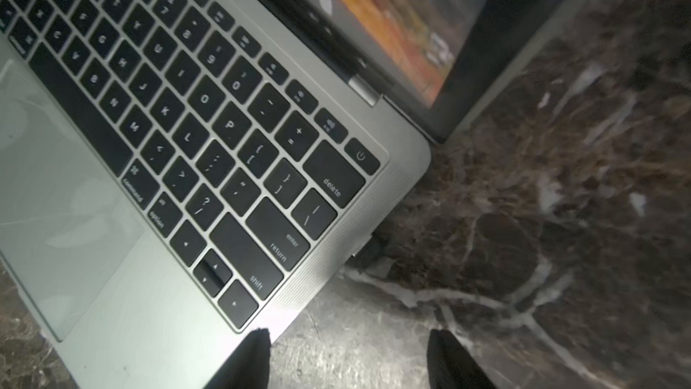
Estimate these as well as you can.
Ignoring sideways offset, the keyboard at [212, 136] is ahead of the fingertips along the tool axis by 7 cm.
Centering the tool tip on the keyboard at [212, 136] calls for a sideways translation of 7 cm to the left.
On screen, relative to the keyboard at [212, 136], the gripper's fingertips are lower.
